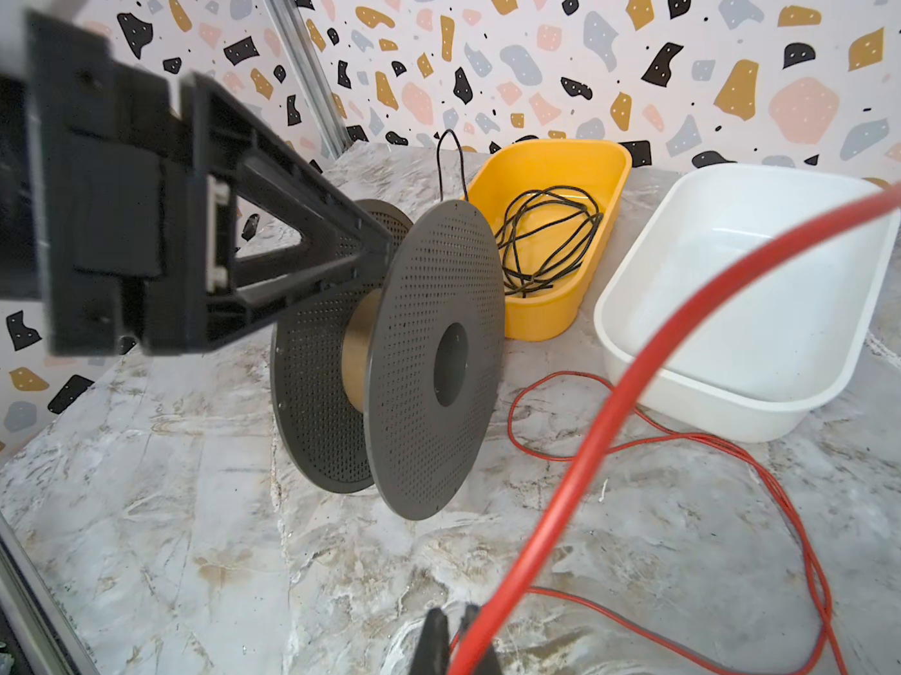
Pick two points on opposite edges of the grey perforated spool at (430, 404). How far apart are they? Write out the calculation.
True size ≈ 17.6 cm
Edges: (420, 518), (449, 201)
Size in the image = √((449 − 420)² + (518 − 201)²) = 318 px
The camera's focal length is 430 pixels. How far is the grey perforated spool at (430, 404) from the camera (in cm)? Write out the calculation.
Distance = focal length × true size ÷ size in the image = 430 × 17.6 ÷ 318 = 23.8 cm
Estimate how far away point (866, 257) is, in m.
0.334
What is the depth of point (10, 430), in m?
0.567
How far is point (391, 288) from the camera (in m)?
0.214
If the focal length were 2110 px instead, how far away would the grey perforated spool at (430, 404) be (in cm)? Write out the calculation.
Distance = focal length × true size ÷ size in the image = 2110 × 17.6 ÷ 318 = 116.8 cm
